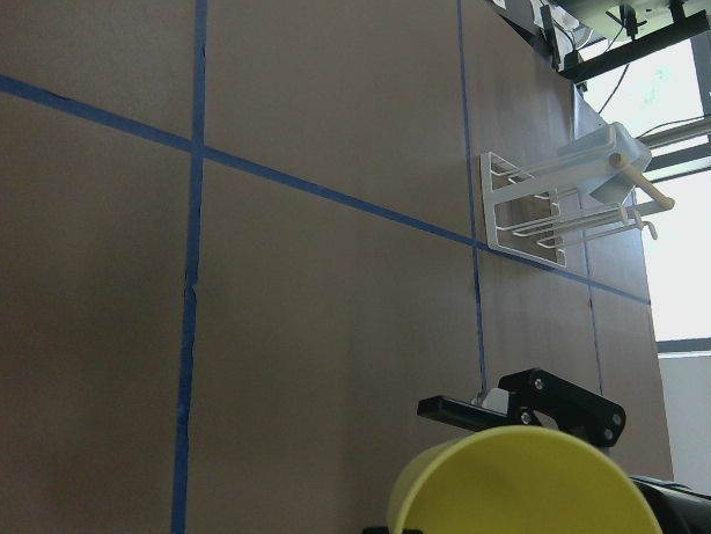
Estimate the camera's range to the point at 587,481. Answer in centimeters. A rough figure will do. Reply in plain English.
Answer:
Looking through the camera, the point at 587,481 is about 22 cm away.
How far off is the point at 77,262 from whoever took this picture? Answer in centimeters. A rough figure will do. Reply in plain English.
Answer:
Seen from the camera, the point at 77,262 lies at a depth of 32 cm.
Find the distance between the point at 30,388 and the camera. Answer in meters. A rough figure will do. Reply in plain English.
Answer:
The point at 30,388 is at a depth of 0.29 m.
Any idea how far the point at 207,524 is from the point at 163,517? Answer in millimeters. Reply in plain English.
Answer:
The straight-line distance between the point at 207,524 and the point at 163,517 is 33 mm.
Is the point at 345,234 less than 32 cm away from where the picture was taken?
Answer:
No
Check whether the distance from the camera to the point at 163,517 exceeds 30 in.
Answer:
No
